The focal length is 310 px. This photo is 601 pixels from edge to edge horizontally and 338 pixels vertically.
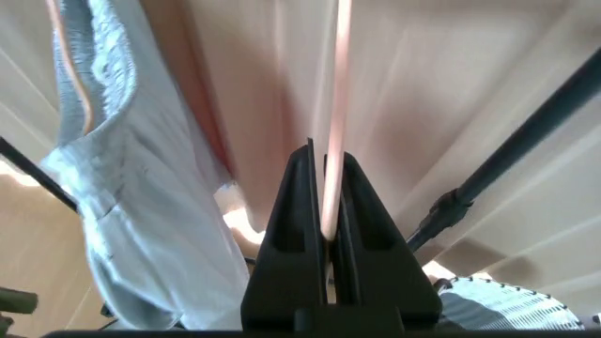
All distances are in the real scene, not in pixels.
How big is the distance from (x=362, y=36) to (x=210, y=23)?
0.24m

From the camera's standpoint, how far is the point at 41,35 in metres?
0.47

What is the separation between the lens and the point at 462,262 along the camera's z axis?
0.94m

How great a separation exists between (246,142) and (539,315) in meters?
0.79

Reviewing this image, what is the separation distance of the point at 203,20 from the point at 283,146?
322 mm

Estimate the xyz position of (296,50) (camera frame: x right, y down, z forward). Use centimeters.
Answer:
(-0.7, -18.9, 47.9)

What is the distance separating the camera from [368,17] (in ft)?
1.41

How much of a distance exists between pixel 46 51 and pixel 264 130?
15.98 inches

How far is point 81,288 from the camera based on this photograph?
1.02 m

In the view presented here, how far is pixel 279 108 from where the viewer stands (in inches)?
23.66

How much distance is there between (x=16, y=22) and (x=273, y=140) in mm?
472

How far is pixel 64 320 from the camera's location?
0.97 meters

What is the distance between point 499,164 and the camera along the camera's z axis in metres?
0.26

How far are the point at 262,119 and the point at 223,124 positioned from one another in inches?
4.18

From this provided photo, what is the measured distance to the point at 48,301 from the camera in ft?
3.28

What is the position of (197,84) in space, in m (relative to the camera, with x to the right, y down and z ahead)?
(-0.205, -0.171, 0.601)

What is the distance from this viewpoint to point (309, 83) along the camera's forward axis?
527 mm

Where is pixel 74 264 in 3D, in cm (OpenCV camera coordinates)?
(-80.2, 33.6, 105.9)
